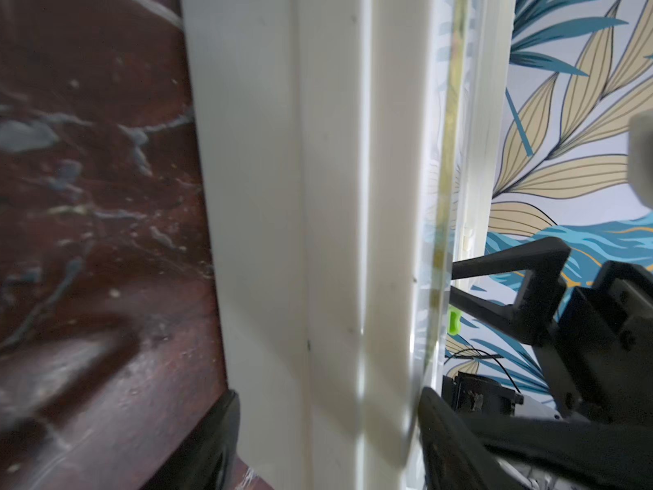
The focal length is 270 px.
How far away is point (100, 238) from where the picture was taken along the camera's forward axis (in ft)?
0.287

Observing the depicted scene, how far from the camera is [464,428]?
0.074 m

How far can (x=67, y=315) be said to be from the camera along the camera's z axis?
83mm

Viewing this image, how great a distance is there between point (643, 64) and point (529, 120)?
0.155 metres

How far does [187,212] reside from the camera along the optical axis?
0.111 m

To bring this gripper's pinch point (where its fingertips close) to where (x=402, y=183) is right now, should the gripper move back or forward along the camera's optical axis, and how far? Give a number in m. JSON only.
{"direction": "back", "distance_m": 0.026}

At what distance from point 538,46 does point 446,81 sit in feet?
2.091

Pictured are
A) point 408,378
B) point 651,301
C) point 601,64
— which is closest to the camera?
point 408,378

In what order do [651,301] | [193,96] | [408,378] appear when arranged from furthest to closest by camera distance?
[651,301] > [193,96] > [408,378]

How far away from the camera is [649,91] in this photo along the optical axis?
0.443m

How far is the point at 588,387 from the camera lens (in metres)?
0.135

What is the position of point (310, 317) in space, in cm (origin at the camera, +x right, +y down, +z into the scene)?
(-0.5, 2.3, 9.4)

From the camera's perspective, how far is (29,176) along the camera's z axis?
73 millimetres

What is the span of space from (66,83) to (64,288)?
55 millimetres

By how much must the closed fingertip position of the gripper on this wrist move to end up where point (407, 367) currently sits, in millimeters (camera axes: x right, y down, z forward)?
(24, -16, -14)

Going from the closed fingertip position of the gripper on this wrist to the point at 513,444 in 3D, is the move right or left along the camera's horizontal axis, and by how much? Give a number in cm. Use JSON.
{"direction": "right", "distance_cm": 5.7}

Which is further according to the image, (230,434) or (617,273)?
(617,273)

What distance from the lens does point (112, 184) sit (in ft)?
0.291

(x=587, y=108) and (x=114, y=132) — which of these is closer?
(x=114, y=132)

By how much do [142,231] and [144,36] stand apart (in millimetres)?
61

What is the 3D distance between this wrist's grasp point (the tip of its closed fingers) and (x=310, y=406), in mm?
13

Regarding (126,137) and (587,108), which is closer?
(126,137)

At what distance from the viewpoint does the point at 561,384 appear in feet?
0.479

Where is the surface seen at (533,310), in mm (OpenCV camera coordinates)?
(124, 37, 165)

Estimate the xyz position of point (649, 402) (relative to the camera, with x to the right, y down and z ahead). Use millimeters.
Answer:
(128, 58, 108)

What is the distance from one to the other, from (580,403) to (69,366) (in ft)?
0.687

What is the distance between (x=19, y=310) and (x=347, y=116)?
0.101m
